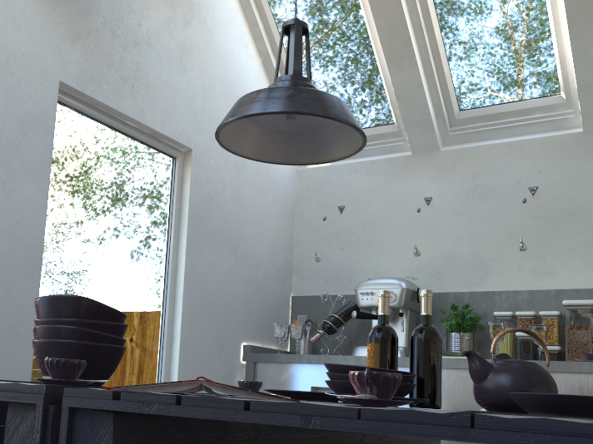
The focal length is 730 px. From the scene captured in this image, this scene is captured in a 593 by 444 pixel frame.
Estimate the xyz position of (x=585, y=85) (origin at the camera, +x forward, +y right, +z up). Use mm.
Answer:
(4092, 1528, 715)

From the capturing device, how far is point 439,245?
4.47 metres

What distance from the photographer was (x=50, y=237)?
3.17m

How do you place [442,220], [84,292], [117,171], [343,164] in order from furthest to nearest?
[343,164]
[442,220]
[117,171]
[84,292]

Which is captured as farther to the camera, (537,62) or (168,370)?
(537,62)

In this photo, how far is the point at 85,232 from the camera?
11.0 ft

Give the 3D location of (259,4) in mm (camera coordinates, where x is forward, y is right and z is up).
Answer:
(4659, -225, 1347)

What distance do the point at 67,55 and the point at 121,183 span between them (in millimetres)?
667

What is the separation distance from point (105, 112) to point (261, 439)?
8.23ft

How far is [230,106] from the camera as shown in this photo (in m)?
4.42

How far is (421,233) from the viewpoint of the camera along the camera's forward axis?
454cm

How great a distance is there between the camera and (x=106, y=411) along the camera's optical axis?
1.05 metres

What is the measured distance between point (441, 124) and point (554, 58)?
2.34 feet

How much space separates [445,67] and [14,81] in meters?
2.54

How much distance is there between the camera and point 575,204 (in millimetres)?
4155

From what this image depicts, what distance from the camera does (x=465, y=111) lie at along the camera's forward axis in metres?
4.59

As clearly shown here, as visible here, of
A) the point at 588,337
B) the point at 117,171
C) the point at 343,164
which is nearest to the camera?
the point at 117,171

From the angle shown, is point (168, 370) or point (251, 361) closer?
point (168, 370)

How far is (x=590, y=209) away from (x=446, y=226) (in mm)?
783

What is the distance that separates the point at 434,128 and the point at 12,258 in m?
2.69

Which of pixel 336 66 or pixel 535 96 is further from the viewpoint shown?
pixel 336 66

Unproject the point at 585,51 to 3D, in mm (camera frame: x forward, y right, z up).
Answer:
(3996, 1488, 871)

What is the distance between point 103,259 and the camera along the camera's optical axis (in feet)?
11.3
